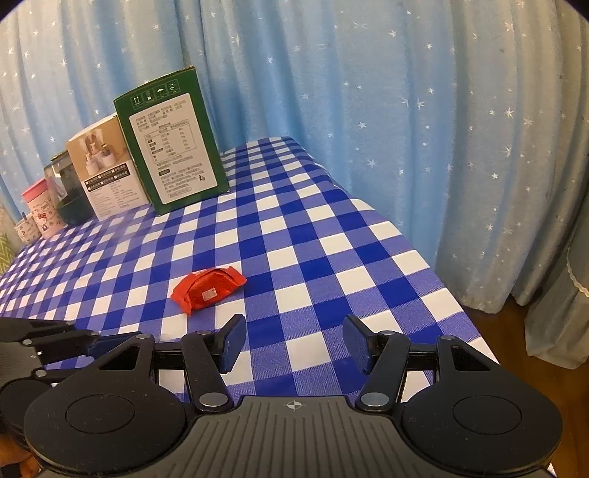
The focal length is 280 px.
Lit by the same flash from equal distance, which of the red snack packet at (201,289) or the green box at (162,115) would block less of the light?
the red snack packet
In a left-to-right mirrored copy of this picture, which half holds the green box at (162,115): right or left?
right
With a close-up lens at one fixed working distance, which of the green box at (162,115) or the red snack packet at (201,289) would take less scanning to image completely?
the red snack packet
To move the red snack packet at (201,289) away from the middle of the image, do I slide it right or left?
left
